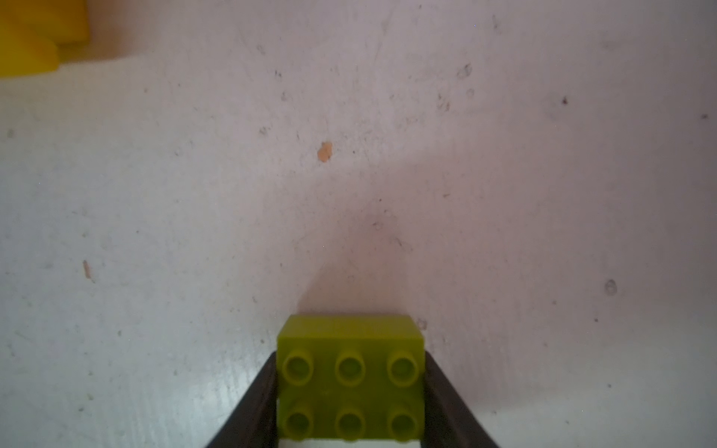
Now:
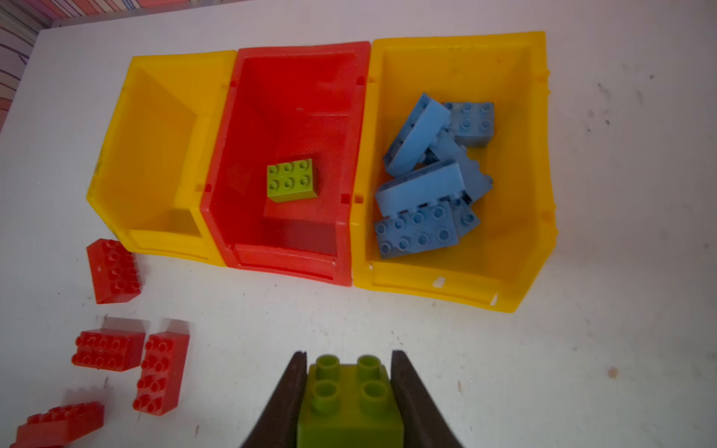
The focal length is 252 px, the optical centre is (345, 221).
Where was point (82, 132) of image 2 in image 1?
out of view
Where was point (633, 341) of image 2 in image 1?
[350, 87]
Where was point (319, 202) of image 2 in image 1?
out of view
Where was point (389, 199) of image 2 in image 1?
out of view
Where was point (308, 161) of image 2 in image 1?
out of view
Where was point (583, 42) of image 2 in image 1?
out of view
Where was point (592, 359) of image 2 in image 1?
[292, 140]
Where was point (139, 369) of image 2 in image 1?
out of view
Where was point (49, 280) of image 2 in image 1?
out of view
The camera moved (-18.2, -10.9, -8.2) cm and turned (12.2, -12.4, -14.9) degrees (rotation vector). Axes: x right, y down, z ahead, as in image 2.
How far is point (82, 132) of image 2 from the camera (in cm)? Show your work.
Match in image 1: out of view, so can't triangulate
Depth ≈ 36.5 cm
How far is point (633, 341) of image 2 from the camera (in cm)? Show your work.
Match in image 1: (350, 87)
Lens distortion: small, but non-square pixels can throw off triangulation
Depth ≈ 18.9 cm
